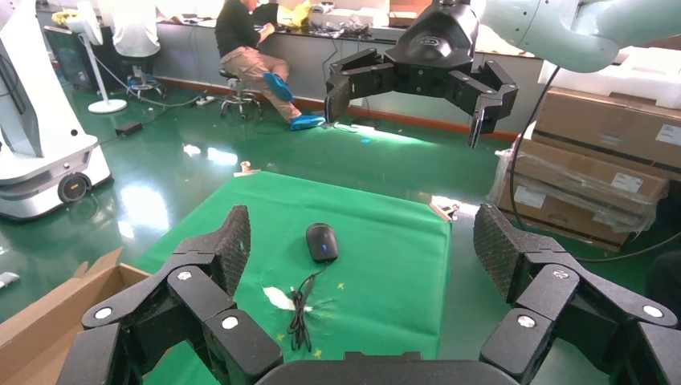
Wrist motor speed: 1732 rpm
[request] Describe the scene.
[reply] A black computer mouse with a bundled cable lies on a green cloth-covered surface, between the black fingers of a gripper. Another robot arm with a dark gripper reaches in from above, and cardboard boxes are stacked on the right. In the background, people sit on stools by a long cluttered counter on a shiny green floor.
[request] Which has the larger depth value, the spot at pixel <424, 19> or the spot at pixel <270, 59>? Reply in plain English.
[reply] Comparing the spot at pixel <270, 59> and the spot at pixel <424, 19>, the more distant object is the spot at pixel <270, 59>.
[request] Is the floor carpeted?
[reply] No, the floor is smooth and shiny.
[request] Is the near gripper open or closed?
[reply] It is open.
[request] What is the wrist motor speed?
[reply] The wrist motor speed is 1732 rpm.
[request] Now determine: the mouse located at <322, 241> or the spot at pixel <108, 349>, which is farther from the camera? Reply in plain English.
[reply] Given the mouse located at <322, 241> and the spot at pixel <108, 349>, the farther one from the lens is the mouse located at <322, 241>.
